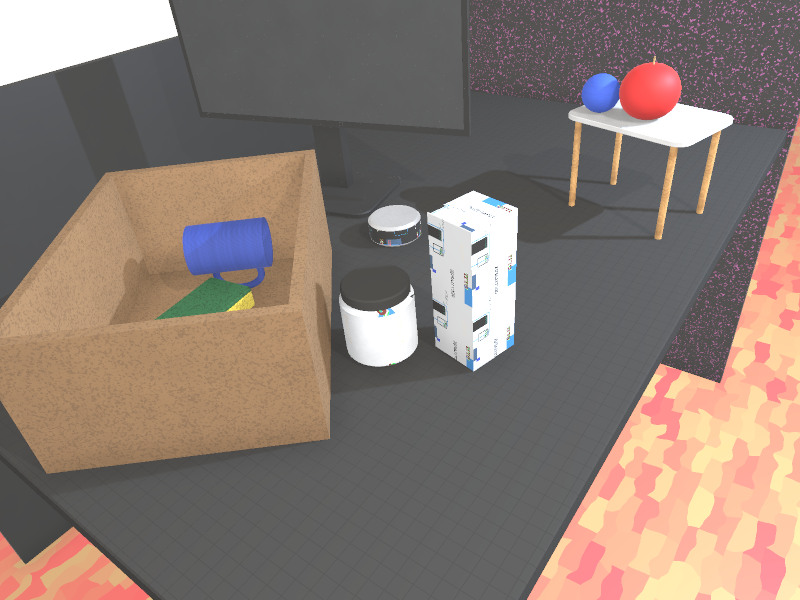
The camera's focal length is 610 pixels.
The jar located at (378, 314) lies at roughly 27.2 in from the camera.
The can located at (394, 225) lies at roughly 37.8 in from the camera.
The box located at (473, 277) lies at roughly 25.4 in from the camera.
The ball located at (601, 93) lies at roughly 35.7 in from the camera.
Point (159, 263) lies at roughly 37.5 in from the camera.
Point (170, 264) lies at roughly 37.6 in from the camera.
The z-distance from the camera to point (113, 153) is 48.4 in.
